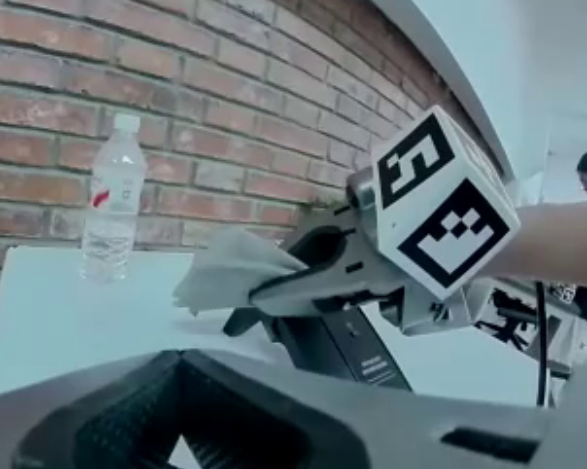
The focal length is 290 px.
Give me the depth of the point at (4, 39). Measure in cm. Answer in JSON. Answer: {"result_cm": 21.3}
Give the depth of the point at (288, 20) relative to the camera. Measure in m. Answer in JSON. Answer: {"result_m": 0.550}
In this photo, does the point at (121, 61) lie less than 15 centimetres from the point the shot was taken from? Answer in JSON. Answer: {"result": false}
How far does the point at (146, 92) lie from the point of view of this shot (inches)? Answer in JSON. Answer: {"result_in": 15.5}
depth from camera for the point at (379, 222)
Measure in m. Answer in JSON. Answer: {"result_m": 0.183}
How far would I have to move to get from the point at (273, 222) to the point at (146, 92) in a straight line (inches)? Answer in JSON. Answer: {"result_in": 15.9}
